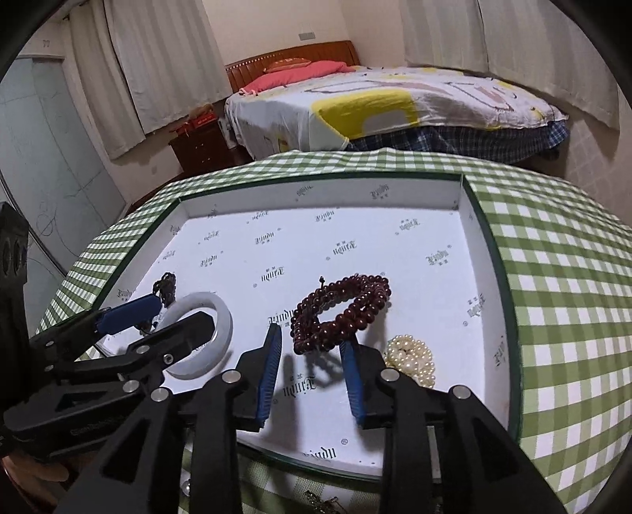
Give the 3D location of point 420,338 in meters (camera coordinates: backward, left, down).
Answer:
(-0.124, -0.063, 0.039)

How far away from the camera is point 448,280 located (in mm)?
143

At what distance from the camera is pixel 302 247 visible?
0.199m

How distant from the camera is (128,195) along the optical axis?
196.6 cm

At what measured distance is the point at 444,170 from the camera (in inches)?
10.97

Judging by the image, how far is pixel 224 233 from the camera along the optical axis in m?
0.245

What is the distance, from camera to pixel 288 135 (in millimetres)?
488

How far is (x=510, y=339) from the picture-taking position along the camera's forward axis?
0.262 ft

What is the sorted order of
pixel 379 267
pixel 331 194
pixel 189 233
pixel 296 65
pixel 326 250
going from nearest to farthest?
pixel 379 267 → pixel 326 250 → pixel 331 194 → pixel 189 233 → pixel 296 65

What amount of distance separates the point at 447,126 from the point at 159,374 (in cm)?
63.4

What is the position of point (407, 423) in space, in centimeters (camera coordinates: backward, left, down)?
(-5.4, -2.8, 4.3)

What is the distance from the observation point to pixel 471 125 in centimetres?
43.1

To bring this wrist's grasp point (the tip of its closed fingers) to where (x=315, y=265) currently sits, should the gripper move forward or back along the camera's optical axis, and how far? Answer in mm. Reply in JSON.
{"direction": "forward", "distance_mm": 53}

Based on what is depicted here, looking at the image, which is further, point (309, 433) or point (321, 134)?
point (321, 134)

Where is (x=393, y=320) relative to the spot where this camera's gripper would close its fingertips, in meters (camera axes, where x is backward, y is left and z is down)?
(-0.008, -0.049, -0.007)

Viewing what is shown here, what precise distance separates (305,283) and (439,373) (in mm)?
108

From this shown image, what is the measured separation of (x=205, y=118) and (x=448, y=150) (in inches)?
76.95

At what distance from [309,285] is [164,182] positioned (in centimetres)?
260.2

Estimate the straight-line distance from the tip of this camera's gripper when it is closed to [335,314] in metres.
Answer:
0.028

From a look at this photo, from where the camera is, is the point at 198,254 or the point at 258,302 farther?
the point at 198,254

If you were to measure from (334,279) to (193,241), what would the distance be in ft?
0.583

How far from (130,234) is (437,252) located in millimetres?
462

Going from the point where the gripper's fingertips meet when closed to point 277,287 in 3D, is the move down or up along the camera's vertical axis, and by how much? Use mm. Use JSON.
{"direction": "up", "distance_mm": 24}

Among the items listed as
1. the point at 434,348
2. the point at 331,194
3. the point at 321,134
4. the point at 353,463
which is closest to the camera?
the point at 353,463

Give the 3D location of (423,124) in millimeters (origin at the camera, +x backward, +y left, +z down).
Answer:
(-393, -236, -301)

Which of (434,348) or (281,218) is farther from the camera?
(281,218)

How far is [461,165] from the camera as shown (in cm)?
28.1
